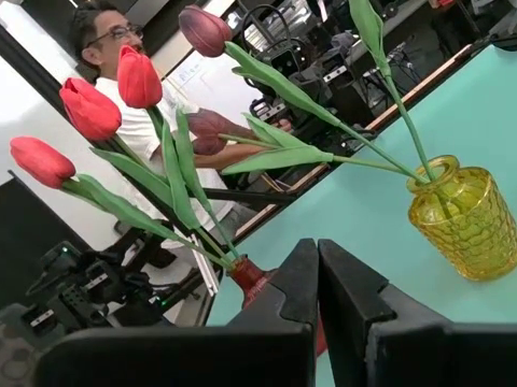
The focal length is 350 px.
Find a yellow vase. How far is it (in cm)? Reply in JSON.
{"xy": [460, 215], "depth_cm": 25.9}
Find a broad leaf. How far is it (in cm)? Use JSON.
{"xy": [115, 204], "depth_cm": 27.9}
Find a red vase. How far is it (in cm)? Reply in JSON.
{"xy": [250, 277], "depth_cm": 34.7}
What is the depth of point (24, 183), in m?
2.369
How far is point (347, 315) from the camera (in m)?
0.071
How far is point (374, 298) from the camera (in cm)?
6.8
